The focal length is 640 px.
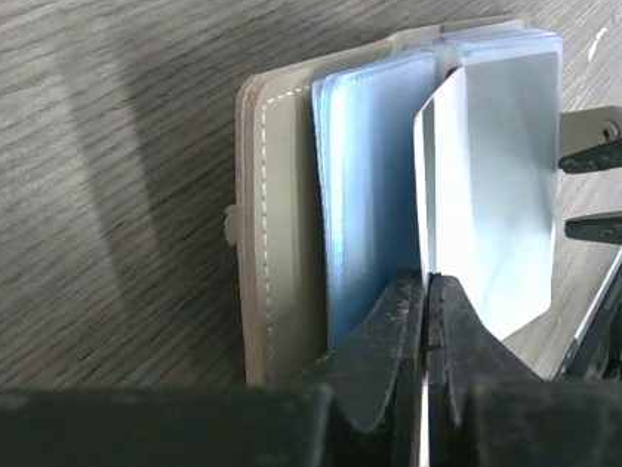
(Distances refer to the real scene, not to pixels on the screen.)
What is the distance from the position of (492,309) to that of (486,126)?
58 mm

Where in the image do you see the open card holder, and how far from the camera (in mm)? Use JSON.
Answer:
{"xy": [276, 220], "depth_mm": 122}

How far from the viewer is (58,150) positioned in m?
0.104

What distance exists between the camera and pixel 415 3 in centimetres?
16.7

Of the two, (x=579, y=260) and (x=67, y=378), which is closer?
(x=67, y=378)

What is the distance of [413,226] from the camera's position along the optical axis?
5.63 inches

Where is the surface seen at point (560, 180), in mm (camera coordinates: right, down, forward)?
(114, -24, 278)

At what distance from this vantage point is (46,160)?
0.103 metres

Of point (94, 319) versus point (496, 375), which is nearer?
point (496, 375)

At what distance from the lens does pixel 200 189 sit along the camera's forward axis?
0.125 metres

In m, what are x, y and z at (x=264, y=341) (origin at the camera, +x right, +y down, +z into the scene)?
(-0.008, 0.021, 0.127)

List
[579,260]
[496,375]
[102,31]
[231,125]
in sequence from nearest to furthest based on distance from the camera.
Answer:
[496,375]
[102,31]
[231,125]
[579,260]

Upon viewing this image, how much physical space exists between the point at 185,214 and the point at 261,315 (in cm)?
2.3

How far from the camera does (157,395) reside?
3.6cm

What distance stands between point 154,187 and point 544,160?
12.8 centimetres

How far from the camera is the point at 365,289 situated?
13.5 cm

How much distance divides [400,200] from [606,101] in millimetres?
228

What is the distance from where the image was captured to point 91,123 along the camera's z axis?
0.350 ft
